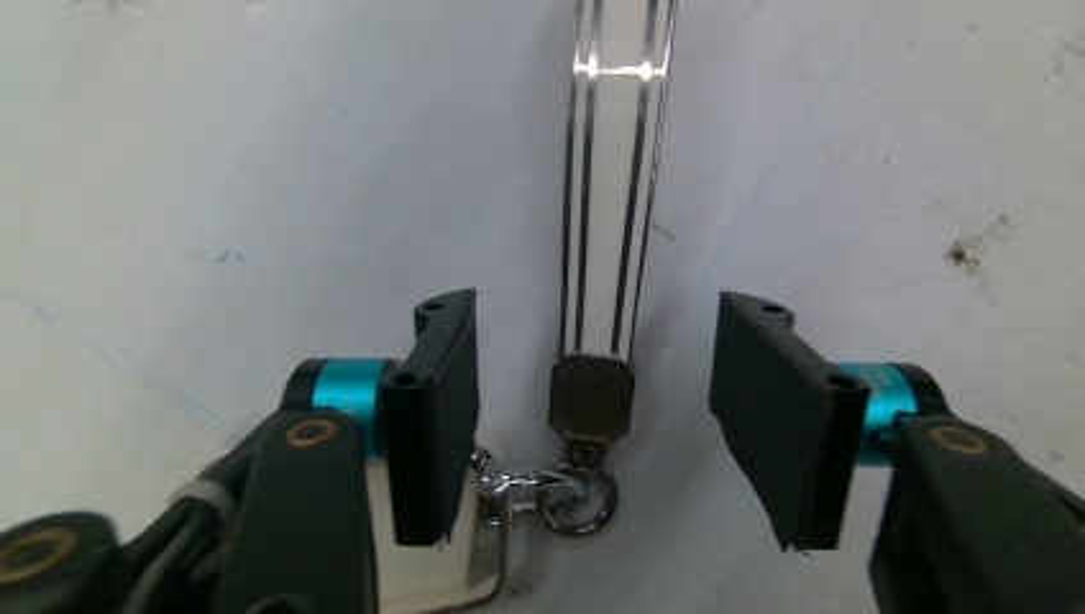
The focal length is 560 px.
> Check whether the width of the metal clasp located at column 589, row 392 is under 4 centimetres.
yes
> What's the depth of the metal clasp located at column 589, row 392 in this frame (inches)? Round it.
4
